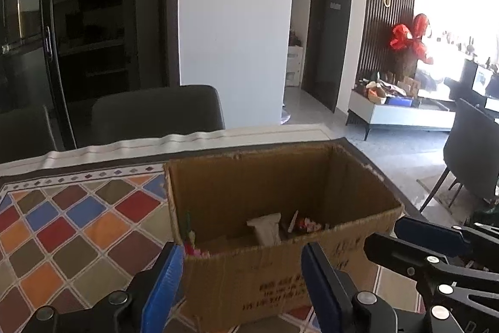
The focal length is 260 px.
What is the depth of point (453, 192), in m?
1.660
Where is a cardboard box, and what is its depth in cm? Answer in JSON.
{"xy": [245, 280], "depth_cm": 21.7}
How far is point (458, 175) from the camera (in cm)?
110.7
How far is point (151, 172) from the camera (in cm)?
53.5
